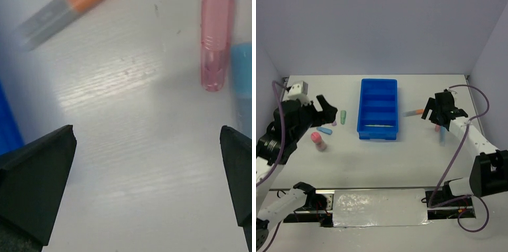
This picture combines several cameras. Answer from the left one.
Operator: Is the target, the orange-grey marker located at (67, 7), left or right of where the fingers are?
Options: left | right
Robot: left
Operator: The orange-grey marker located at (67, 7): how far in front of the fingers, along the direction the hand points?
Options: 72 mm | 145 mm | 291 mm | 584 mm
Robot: 145 mm
